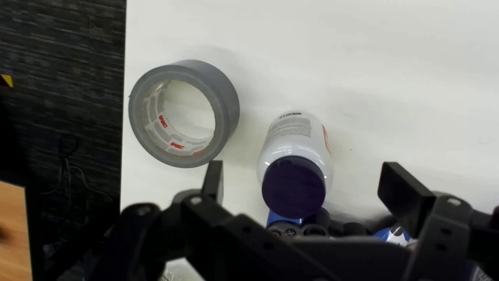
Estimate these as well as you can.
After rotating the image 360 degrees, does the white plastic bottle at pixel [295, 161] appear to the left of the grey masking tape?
no
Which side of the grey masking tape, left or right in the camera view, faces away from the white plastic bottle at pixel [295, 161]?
left
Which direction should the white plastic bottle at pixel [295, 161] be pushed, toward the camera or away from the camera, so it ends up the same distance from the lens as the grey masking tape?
away from the camera
